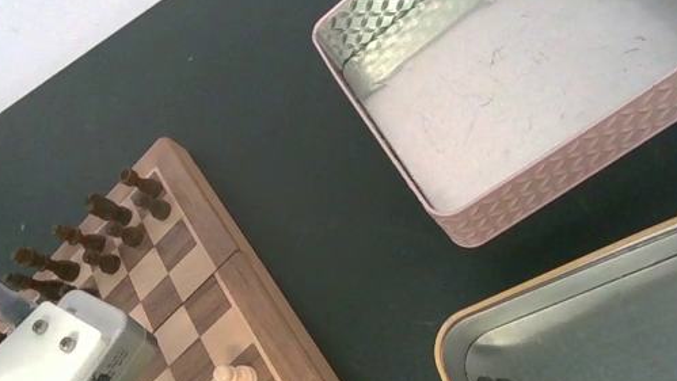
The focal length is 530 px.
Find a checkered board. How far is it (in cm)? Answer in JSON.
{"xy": [194, 285], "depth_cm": 36.1}
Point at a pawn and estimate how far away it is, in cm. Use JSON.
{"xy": [239, 380], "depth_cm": 30.7}
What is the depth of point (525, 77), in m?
0.31
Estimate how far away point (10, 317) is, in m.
0.21
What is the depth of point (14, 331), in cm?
20.5
